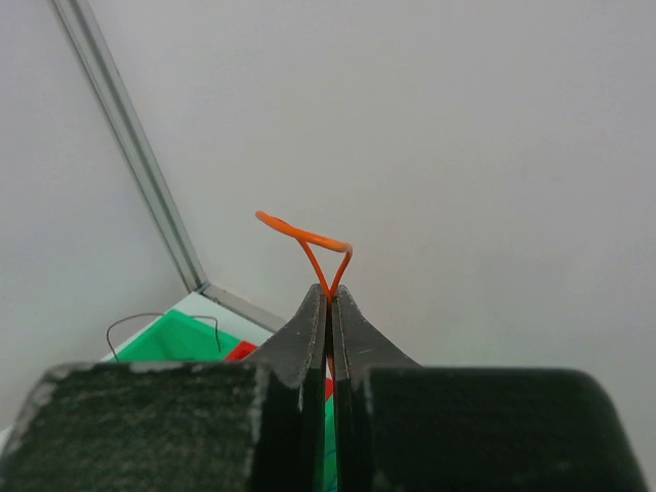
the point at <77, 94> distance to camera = 48.4 cm
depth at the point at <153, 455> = 3.0 cm
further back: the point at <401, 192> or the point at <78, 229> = the point at <78, 229>
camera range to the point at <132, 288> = 60.4 cm
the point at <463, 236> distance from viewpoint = 29.7 cm
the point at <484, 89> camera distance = 23.2 cm
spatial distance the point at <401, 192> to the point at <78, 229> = 44.4 cm
